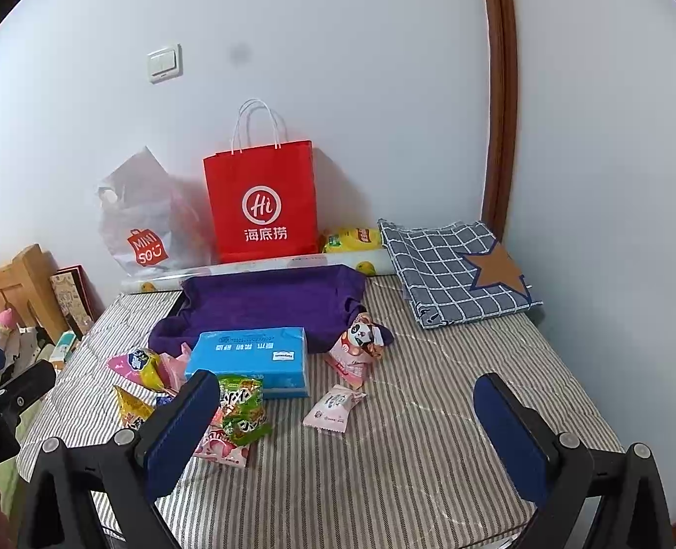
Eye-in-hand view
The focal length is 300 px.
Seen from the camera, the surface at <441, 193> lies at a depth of 0.732 m.
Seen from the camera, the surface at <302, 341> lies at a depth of 0.385 m.
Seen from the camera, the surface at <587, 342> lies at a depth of 0.418 m.
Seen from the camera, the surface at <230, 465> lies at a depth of 0.274 m.
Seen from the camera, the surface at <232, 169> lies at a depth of 0.570 m.
